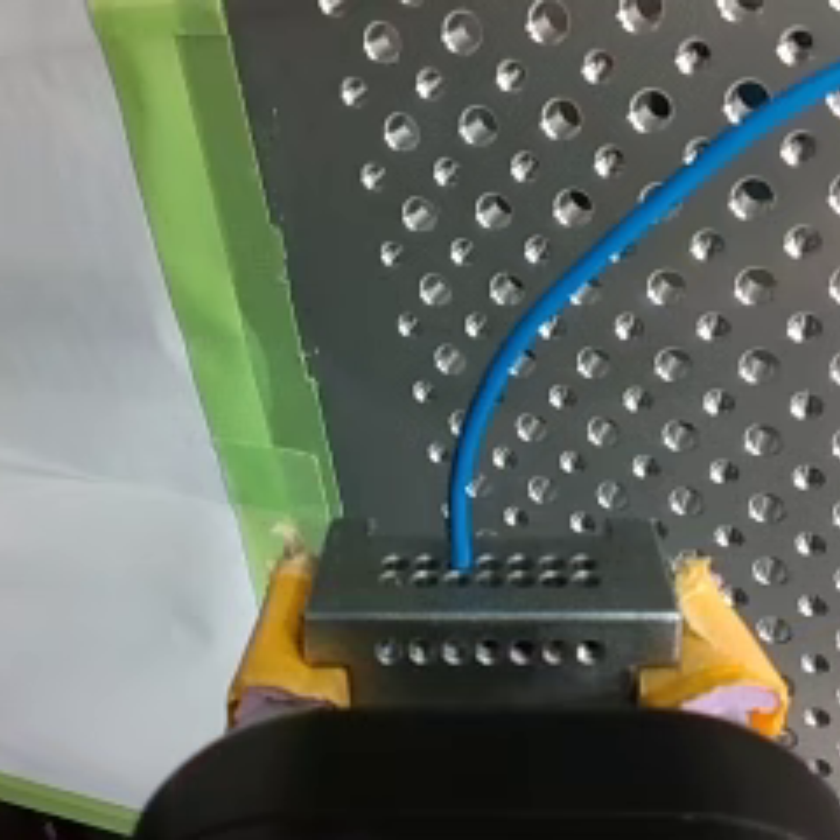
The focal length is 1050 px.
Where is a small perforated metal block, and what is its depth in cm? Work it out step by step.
Pixel: (530, 631)
Opposite edges: (306, 614), (677, 614)
Apparent size = 677 − 306 = 371 px
Real size ≈ 3.9 cm
Depth = focal length × real size / apparent size = 1050 × 3.9 / 371 = 11.0 cm
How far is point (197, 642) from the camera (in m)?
0.401
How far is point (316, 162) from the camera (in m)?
0.262
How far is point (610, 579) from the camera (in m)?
0.116
